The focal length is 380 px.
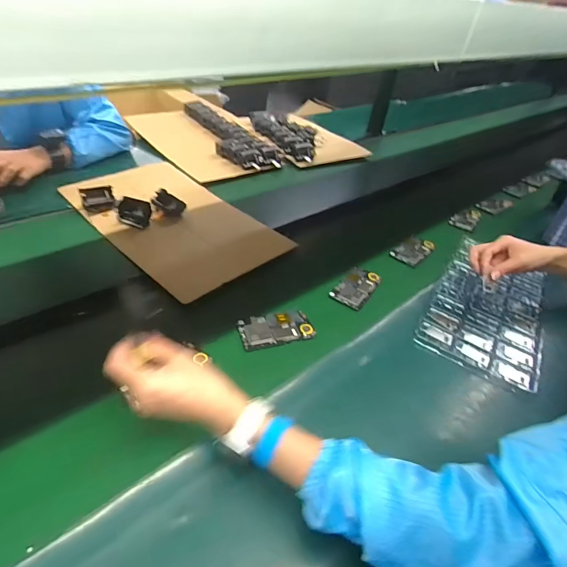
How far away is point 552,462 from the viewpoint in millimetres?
336

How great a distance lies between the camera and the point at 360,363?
0.62 meters

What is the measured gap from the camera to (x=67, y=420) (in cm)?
56.6

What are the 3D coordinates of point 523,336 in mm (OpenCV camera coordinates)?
(428, 95, 671)

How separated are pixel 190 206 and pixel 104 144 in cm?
38.1

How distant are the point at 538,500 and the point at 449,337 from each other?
348mm

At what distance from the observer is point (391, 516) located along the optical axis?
336 millimetres

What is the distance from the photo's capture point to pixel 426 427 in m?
0.56

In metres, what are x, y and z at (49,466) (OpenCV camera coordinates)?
(-0.333, 0.261, 0.535)

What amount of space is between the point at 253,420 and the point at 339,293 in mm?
371

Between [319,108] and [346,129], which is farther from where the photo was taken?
[319,108]

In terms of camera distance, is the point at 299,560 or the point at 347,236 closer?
the point at 299,560

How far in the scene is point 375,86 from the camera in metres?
1.38

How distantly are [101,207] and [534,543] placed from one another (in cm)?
89.3

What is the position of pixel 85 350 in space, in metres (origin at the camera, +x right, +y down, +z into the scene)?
(-0.327, 0.112, 0.620)

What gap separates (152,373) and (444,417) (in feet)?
1.39

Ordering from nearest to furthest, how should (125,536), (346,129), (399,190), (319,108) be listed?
(125,536), (399,190), (346,129), (319,108)

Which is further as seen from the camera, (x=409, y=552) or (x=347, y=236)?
(x=347, y=236)

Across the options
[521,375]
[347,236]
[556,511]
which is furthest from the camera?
[347,236]

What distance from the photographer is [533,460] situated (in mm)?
343

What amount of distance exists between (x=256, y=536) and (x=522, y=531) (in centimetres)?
25.5

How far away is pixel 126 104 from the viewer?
58.15 inches

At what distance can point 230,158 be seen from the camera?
3.618 ft
